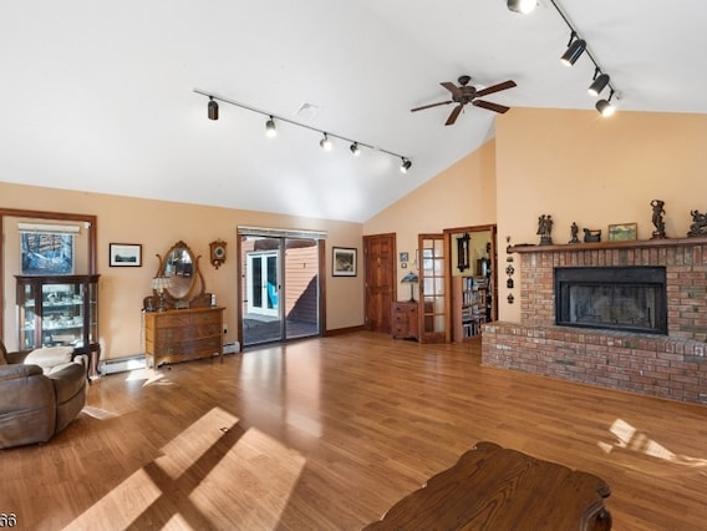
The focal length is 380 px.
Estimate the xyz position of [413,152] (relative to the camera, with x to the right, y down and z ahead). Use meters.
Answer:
(1.00, -1.87, 6.26)

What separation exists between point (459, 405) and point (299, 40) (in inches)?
152

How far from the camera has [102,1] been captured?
2761 millimetres

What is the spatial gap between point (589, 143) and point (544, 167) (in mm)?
566

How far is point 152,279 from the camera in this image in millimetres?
5465

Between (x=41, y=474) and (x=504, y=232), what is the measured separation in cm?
566

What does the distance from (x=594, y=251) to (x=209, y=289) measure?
5.60 m

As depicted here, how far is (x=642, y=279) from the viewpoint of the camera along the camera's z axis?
449 cm

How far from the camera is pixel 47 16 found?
2.79 metres

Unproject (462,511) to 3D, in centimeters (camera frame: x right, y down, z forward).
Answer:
(43, 97, 150)

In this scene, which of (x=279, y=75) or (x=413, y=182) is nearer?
(x=279, y=75)

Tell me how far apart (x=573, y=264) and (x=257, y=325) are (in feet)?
19.5

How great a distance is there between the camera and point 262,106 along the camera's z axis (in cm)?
426

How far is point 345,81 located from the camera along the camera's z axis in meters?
4.19

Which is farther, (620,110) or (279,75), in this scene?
(620,110)

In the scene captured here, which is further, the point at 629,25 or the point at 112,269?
the point at 112,269

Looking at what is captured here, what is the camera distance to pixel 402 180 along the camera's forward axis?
7.15 meters

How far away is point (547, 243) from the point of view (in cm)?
508

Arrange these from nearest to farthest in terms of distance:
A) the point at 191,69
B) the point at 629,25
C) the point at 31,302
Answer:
the point at 629,25, the point at 191,69, the point at 31,302

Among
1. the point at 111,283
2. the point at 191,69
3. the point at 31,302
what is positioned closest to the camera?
the point at 191,69

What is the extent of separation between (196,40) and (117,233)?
3107 millimetres

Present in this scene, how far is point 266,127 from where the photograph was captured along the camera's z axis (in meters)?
4.32

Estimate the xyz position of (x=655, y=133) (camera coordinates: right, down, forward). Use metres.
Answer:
(3.45, -1.50, 4.37)
